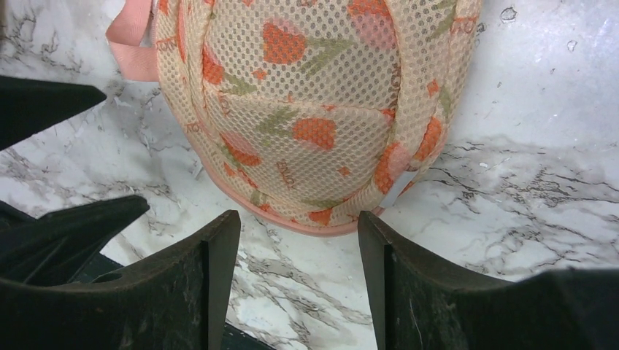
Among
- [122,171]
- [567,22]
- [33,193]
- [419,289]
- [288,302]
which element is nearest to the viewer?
[419,289]

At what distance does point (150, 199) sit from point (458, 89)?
0.252 meters

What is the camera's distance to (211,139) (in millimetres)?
180

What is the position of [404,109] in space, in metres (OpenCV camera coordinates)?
(0.039, -0.029, 0.134)

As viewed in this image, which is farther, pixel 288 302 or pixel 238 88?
pixel 288 302

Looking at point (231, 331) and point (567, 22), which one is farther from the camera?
point (231, 331)

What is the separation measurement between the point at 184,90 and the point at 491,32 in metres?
0.158

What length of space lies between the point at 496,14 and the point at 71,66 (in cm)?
30.5

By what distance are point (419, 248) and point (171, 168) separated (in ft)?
0.697

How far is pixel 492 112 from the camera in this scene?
15.0 cm

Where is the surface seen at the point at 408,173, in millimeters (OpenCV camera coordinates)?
(45, -2, 149)

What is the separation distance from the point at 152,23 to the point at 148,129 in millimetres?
80

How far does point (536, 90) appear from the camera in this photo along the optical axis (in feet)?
0.462

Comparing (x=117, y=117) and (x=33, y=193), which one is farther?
(x=33, y=193)

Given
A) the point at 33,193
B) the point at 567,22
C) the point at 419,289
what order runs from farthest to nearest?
1. the point at 33,193
2. the point at 567,22
3. the point at 419,289

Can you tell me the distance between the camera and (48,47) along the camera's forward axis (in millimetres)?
261

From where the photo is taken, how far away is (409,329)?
7.4 cm

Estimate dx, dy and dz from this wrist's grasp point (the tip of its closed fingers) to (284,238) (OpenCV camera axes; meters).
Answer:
(-0.013, 0.026, 0.078)

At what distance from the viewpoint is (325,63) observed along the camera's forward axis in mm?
134

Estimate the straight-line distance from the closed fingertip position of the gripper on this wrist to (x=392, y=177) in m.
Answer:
0.048

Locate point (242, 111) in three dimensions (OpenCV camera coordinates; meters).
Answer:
(-0.034, -0.032, 0.154)

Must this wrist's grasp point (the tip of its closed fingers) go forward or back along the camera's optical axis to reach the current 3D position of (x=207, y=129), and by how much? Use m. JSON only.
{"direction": "forward", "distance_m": 0.026}

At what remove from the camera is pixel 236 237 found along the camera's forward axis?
140mm

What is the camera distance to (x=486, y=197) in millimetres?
164

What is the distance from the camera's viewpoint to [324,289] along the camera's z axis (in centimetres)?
22.8

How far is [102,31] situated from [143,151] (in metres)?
0.092

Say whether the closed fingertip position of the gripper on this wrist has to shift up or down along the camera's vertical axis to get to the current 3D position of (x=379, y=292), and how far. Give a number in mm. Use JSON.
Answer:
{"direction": "down", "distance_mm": 20}
